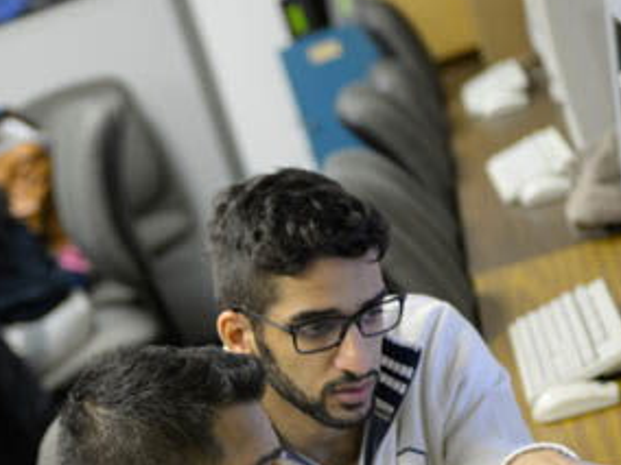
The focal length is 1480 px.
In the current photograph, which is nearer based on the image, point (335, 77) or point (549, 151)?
point (549, 151)

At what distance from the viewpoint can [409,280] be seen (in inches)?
83.1

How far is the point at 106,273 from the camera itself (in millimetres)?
4330

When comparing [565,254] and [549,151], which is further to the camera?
[549,151]

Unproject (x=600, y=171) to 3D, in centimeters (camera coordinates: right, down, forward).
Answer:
(46, -10, 244)

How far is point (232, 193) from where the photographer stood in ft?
5.53

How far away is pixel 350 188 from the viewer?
224 centimetres

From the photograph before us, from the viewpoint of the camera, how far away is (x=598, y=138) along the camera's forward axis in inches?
105

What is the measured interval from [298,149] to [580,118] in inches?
106

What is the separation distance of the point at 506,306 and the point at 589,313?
29 cm

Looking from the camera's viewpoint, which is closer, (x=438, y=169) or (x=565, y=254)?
(x=565, y=254)

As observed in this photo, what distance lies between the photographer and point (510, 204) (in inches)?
118

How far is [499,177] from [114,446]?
1.98 meters

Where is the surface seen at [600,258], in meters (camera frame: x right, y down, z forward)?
(0.45, 0.04, 2.41)

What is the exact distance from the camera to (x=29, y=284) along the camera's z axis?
12.7ft

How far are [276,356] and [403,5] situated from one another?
11.4ft

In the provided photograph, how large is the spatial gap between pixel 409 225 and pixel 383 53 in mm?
2187

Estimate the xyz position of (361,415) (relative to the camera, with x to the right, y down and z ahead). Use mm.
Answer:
(54, 194, 1576)

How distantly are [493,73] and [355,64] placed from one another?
0.53 m

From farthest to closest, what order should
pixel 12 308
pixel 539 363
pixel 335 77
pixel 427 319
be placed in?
pixel 335 77, pixel 12 308, pixel 539 363, pixel 427 319

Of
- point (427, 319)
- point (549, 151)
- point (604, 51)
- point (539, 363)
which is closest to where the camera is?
point (427, 319)

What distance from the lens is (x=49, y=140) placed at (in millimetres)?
4966

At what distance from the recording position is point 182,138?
538cm
